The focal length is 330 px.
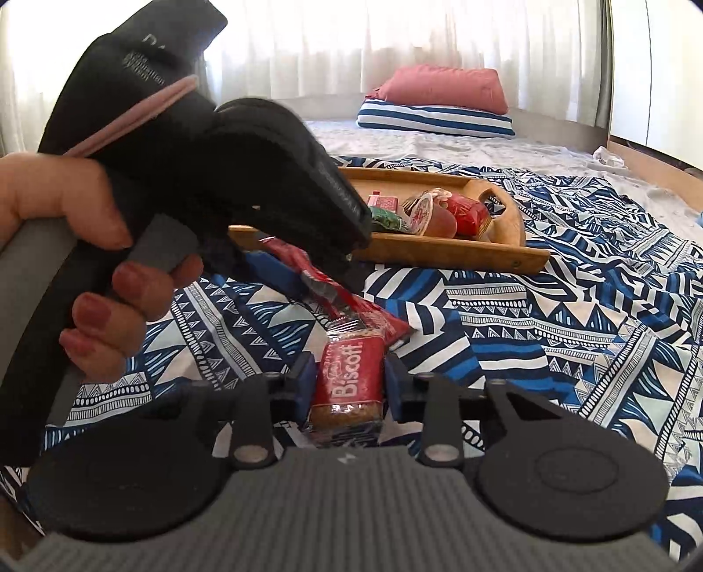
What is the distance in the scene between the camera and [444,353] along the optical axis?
0.180 m

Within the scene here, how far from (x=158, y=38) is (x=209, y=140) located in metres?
0.041

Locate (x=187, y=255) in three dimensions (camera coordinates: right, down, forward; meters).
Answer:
(-0.066, -0.011, 0.124)

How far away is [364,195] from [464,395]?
35.6cm

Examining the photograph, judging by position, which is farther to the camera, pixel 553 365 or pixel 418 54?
pixel 418 54

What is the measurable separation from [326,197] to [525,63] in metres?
1.724

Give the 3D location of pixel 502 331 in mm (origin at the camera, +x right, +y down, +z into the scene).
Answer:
(100, 33, 195)

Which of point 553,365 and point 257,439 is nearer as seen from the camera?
point 257,439

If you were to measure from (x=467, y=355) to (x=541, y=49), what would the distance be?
1.751 m

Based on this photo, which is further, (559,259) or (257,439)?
(559,259)

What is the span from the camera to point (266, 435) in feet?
0.206

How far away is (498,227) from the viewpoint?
306mm

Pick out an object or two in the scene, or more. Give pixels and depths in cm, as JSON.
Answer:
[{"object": "Biscoff pack", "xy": [352, 383], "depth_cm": 11.7}, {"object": "blanket", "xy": [549, 343], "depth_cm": 18.1}]

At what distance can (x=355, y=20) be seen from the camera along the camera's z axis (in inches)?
49.82

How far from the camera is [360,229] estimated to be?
0.464 feet

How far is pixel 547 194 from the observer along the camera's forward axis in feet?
1.454

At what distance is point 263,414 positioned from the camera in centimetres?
7.1

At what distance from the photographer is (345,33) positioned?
131.5cm
